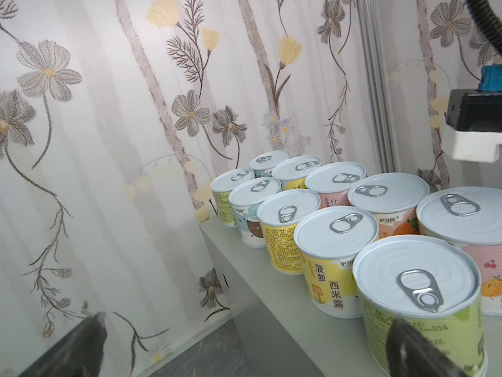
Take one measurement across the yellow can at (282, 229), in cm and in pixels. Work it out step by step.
Actual span ≈ 9.0 cm
Edges: (273, 266), (293, 189)
Apparent span = √((293 − 273)² + (266 − 189)²) = 80 px
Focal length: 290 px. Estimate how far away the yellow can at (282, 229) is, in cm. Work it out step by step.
Depth = focal length × actual span / apparent span = 290 × 9.0 / 80 = 32.6 cm
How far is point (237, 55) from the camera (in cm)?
73.5
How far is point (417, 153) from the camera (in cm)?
90.7
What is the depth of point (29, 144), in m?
0.561
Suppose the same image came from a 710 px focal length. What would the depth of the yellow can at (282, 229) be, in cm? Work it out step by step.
Depth = focal length × actual span / apparent span = 710 × 9.0 / 80 = 79.9 cm
